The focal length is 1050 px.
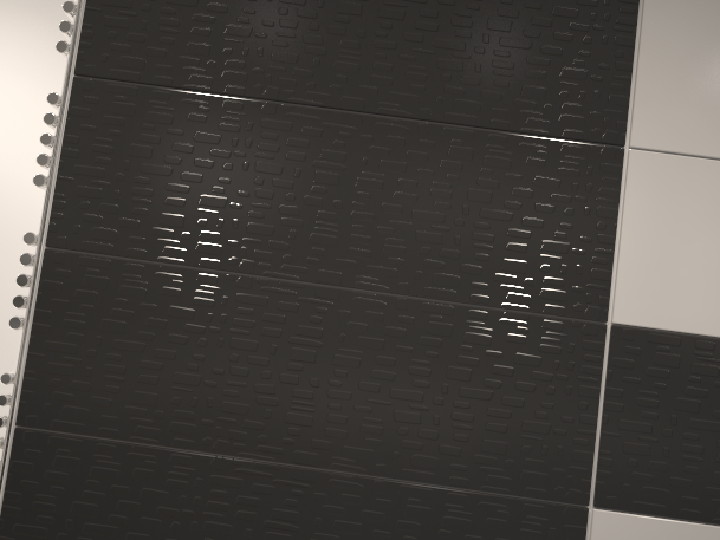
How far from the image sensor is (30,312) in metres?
1.69

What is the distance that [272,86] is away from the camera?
1.66m

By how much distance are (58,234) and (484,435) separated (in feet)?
2.41

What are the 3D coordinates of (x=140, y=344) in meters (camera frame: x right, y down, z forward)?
(-0.34, 0.12, 1.63)

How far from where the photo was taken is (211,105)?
1.65 m

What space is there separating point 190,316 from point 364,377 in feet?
0.94

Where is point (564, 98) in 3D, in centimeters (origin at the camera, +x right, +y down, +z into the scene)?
(33, -27, 167)

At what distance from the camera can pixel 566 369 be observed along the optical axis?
5.42 feet

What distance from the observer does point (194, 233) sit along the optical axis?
5.39 ft

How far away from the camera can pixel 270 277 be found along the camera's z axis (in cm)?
165

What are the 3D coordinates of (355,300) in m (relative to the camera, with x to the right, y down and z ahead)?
(-0.01, 0.05, 1.65)

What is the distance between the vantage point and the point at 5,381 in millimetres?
1682

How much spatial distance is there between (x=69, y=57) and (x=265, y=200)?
0.42 m

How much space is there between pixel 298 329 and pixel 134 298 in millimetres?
262

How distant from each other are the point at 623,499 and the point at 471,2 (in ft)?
2.65

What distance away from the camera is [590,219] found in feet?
5.46

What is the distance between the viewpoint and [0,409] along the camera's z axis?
110 inches

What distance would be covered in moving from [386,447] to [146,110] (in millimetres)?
650
